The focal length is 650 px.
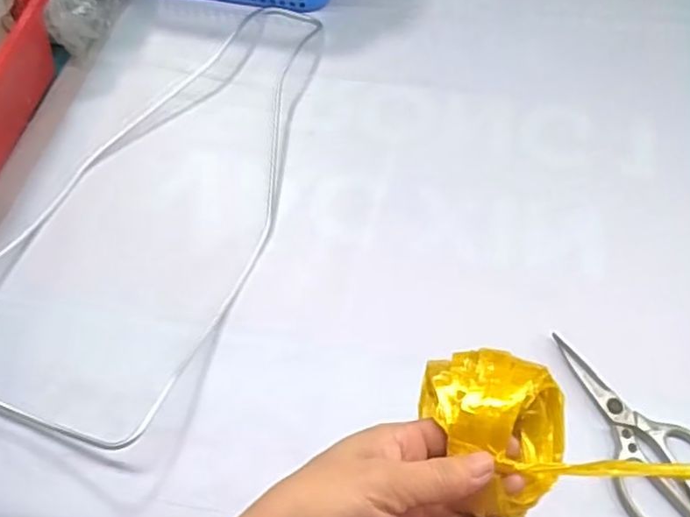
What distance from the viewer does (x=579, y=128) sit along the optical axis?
2.471 ft

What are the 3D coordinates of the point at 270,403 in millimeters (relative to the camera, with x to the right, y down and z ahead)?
(-68, 133, 604)

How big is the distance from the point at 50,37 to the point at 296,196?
1.231 ft

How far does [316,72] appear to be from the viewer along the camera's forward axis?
815 millimetres

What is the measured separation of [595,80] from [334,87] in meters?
0.323

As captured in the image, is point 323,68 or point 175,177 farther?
point 323,68

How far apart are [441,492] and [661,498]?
1.139 ft

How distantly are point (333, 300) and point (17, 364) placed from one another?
29.9 cm

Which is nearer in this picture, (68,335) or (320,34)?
(68,335)

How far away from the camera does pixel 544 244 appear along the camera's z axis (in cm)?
67.6

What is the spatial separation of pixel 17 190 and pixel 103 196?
0.098 meters

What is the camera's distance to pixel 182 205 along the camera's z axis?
72.8cm

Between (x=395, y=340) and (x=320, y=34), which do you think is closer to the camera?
(x=395, y=340)

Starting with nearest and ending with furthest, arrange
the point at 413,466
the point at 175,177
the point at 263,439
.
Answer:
the point at 413,466 < the point at 263,439 < the point at 175,177

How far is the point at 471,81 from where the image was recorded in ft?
2.640

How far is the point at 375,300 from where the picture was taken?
65.8 centimetres

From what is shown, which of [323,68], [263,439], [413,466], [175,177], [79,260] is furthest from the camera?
[323,68]

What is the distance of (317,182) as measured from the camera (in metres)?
0.733

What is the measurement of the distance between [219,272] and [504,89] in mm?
407

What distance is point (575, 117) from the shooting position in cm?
76.3

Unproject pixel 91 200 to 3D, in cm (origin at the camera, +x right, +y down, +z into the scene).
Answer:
(-27.7, -6.4, 72.6)

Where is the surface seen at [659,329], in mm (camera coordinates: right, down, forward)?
(308, 69, 632)

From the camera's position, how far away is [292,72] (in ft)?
2.661
